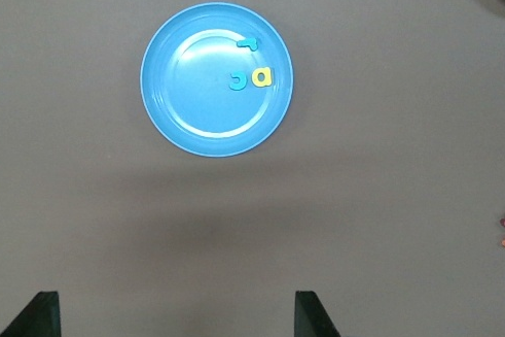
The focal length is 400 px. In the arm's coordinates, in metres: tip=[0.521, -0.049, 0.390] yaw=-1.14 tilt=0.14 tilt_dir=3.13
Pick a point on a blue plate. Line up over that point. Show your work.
Blue plate: pixel (195, 107)
Going straight down, the gripper lands at: (212, 134)
Error right in the picture: about -0.022 m
Error up in the picture: about 0.036 m
Picture right, in the arm's axes = (cos(yaw), sin(yaw)) = (cos(-1.14), sin(-1.14)) = (0.418, -0.909)
Picture up, in the arm's axes = (-sin(yaw), cos(yaw)) = (0.909, 0.418)
Move = error right * picture right + error up * picture up = -0.022 * (0.418, -0.909) + 0.036 * (0.909, 0.418) = (0.024, 0.035) m
New position = tip + move = (0.521, -0.049) + (0.024, 0.035) = (0.545, -0.014) m
Length of the move = sqrt(0.024^2 + 0.035^2) = 0.042 m
Lined up already (within 0.02 m)? 0.042 >= 0.02, so no
